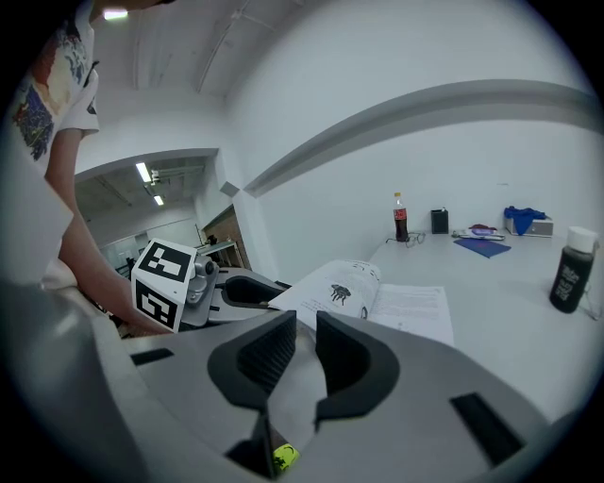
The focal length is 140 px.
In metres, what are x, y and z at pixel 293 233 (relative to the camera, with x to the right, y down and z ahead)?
(-0.105, -0.081, 1.553)

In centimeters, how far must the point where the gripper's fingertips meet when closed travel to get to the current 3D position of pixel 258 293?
11.8

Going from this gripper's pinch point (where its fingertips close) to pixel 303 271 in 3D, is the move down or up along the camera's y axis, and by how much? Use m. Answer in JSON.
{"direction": "down", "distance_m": 0.302}

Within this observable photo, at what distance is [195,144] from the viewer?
1.39m

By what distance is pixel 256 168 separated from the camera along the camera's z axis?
142.6 cm

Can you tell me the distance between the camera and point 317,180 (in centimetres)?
114.2

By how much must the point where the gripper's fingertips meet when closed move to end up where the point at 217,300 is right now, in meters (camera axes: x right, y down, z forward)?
(-0.097, 0.019, 0.043)

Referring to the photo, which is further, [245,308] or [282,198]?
[282,198]

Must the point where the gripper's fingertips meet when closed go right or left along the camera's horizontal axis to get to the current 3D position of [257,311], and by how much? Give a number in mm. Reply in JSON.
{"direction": "left", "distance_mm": 50}

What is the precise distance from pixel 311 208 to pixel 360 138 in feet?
2.26

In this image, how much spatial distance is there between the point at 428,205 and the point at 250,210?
1.89m

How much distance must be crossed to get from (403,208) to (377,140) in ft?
1.62

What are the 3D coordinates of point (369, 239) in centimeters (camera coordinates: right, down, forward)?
(47.9, -1.3, 98.1)

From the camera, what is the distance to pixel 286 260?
1.82 m

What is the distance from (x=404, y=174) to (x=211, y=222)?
185.96 inches

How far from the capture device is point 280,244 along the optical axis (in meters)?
1.80

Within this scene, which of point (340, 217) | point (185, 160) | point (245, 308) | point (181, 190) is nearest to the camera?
point (245, 308)

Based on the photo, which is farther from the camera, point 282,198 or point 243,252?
point 243,252

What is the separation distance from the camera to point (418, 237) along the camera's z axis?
24.67 inches

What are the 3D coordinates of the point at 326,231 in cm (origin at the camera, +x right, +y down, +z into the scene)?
(19.9, -8.2, 124.3)

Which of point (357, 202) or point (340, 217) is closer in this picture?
point (357, 202)

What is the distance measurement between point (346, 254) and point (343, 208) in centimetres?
37.5

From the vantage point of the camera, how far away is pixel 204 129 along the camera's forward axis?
4.670 ft

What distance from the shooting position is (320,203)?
1195 mm

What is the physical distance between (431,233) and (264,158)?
150.0 cm

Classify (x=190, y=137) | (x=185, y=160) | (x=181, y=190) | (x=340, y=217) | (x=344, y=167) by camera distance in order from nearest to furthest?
(x=344, y=167) < (x=340, y=217) < (x=190, y=137) < (x=185, y=160) < (x=181, y=190)

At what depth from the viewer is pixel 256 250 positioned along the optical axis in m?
1.92
